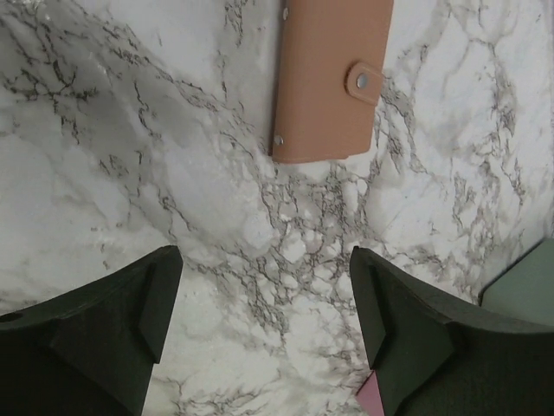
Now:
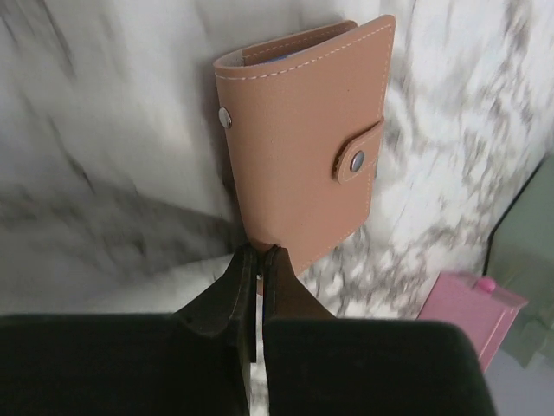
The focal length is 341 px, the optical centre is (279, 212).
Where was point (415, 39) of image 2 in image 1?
[418, 90]
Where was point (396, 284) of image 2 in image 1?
hidden
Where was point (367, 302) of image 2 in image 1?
hidden
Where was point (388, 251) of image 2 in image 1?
[380, 244]
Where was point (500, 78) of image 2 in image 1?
[489, 144]
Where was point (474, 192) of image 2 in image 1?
[464, 235]
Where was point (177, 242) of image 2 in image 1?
[253, 151]
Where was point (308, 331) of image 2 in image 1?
on the gripper
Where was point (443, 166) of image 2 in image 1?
[435, 194]
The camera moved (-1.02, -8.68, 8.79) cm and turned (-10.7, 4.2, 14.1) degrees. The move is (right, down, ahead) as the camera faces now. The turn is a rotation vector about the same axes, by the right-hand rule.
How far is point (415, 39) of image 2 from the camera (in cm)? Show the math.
Same point in image 1: (418, 90)
Lens distortion: small
Without the rotation = (418, 90) rotated by (10.7, -4.2, -14.1) degrees = (358, -14)
Parallax in x = 358 - 415 = -57 px
Pixels from centre = 358 - 279 = 79 px
Depth = (focal length · move right - pixels from centre · move ahead) / parallax = (341 · (-1.02) - 79 · 8.79) / (-57) = (-347.82 - 694.41) / (-57) = -1042.23 / (-57) = 18.3 cm
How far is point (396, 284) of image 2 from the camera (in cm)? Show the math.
Same point in image 1: hidden, so can't triangulate
Depth ≈ 31.3 cm
